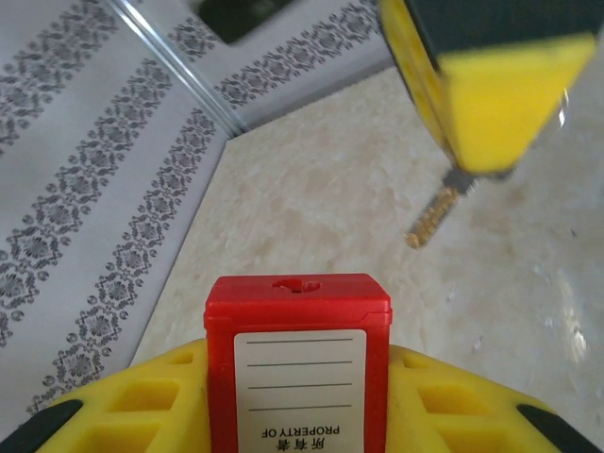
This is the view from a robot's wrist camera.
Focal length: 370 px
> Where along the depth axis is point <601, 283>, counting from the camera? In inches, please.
roughly 11.0 inches
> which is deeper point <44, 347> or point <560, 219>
point <44, 347>
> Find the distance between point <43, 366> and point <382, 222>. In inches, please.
roughly 19.2 inches
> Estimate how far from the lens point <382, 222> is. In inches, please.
roughly 17.5 inches
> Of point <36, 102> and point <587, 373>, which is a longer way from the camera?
point <36, 102>
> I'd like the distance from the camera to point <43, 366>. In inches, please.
roughly 19.5 inches
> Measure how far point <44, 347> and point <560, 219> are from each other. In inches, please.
roughly 24.7 inches
